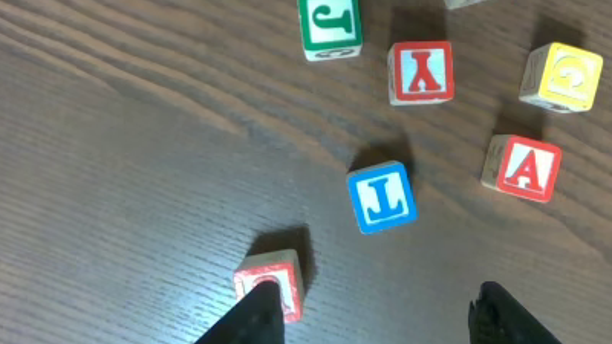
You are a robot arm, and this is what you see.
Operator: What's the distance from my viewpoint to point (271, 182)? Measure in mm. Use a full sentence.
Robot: The range from the camera to point (271, 182) is 285 mm.
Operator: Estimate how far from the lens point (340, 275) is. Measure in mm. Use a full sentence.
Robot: The depth of point (340, 275) is 286 mm.
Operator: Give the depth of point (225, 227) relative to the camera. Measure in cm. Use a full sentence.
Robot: The estimated depth of point (225, 227) from the camera is 28.8 cm.
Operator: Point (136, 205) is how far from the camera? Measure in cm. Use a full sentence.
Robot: The estimated depth of point (136, 205) from the camera is 29.0 cm.
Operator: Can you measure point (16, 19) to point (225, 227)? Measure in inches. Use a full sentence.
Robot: The vector from point (16, 19) to point (225, 227) has a length of 6.3 in.
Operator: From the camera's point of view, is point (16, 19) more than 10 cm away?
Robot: yes
